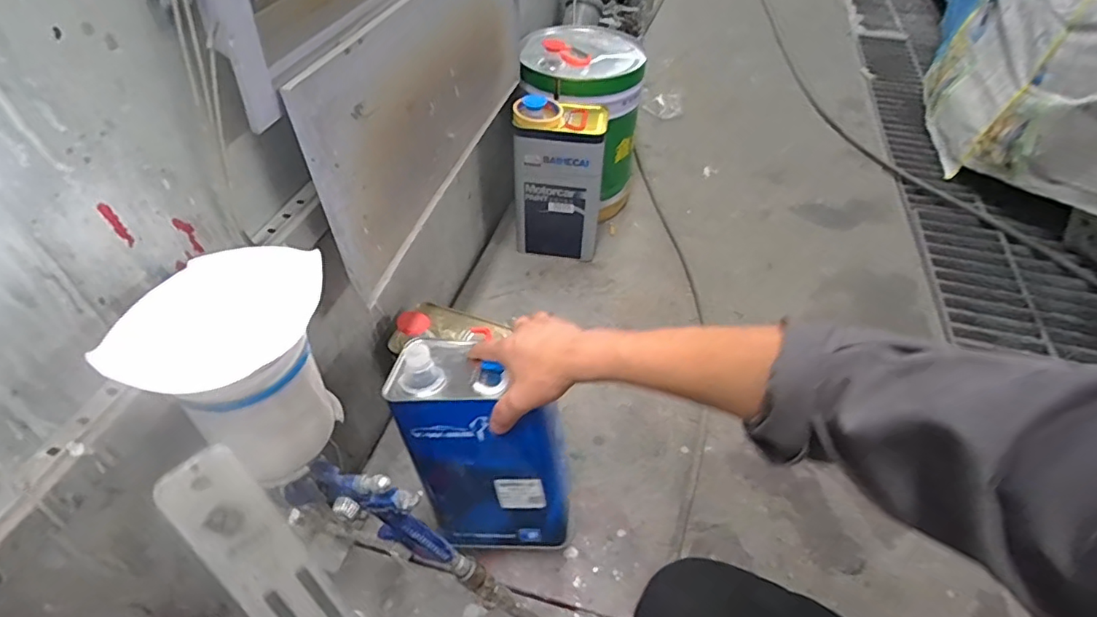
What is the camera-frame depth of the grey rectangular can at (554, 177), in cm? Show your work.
Opposite edges: (559, 101), (544, 256)
Physical span across the view ≈ 31.7 cm
Span in the image = √((559 - 544)² + (256 - 101)²) = 156 px
Focal length ≈ 560 px
Distance from the camera = focal length × physical span / span in the image = 560 × 31.7 / 156 = 113.8 cm
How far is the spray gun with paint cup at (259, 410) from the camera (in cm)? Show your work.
Opposite edges: (114, 324), (475, 572)
Physical span across the view ≈ 34.8 cm
Span in the image = √((475 - 114)² + (572 - 324)²) = 438 px
Distance from the camera = focal length × physical span / span in the image = 560 × 34.8 / 438 = 44.5 cm
